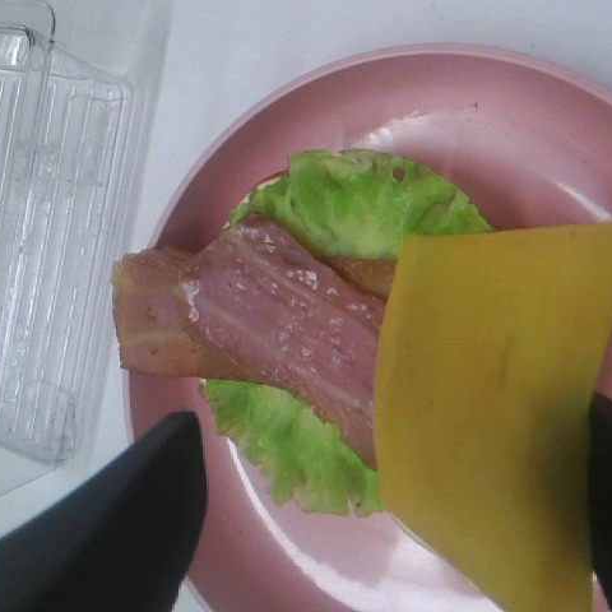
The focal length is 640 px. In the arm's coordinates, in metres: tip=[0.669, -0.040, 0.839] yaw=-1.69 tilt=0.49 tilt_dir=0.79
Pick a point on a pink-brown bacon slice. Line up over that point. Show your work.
Pink-brown bacon slice: at (268, 305)
Spot straight below the gripper: (482, 354)
Gap right in the image ~ -0.066 m
Gap up in the image ~ 0.017 m
Image right, in the arm's axes = (cos(yaw), sin(yaw)) = (cos(-1.69), sin(-1.69)) = (-0.119, -0.993)
Image up, in the arm's axes = (-sin(yaw), cos(yaw)) = (0.993, -0.119)
Move = gap right * image right + gap up * image up = -0.066 * (-0.119, -0.993) + 0.017 * (0.993, -0.119) = (0.025, 0.064) m
Target = tip + move = (0.669, -0.040) + (0.025, 0.064) = (0.694, 0.024) m
Length of the move = sqrt(0.025**2 + 0.064**2) = 0.069 m
Lined up already (within 0.02 m)? 0.069 >= 0.02, so no
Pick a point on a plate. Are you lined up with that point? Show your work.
Plate: at (543, 147)
Spot straight below the gripper: (482, 354)
Gap right in the image ~ 0.018 m
Gap up in the image ~ 0.069 m
Image right, in the arm's axes = (cos(yaw), sin(yaw)) = (cos(-1.69), sin(-1.69)) = (-0.119, -0.993)
Image up, in the arm's axes = (-sin(yaw), cos(yaw)) = (0.993, -0.119)
Move = gap right * image right + gap up * image up = 0.018 * (-0.119, -0.993) + 0.069 * (0.993, -0.119) = (0.066, -0.026) m
Target = tip + move = (0.669, -0.040) + (0.066, -0.026) = (0.735, -0.066) m
Length of the move = sqrt(0.066**2 + (-0.026)**2) = 0.071 m
Lined up (within 0.02 m)? 0.071 >= 0.02, so no
